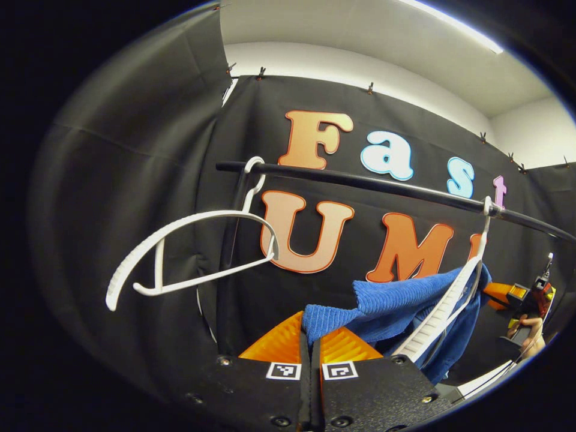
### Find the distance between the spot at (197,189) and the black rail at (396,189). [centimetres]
about 67.0 centimeters

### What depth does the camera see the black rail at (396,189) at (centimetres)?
about 19.4 centimeters

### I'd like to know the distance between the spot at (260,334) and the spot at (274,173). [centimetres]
about 84.5 centimeters

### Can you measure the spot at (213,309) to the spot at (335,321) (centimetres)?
about 81.0 centimeters

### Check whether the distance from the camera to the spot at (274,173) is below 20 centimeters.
no

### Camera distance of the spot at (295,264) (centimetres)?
about 65.5 centimeters

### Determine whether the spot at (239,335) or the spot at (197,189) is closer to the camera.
the spot at (197,189)

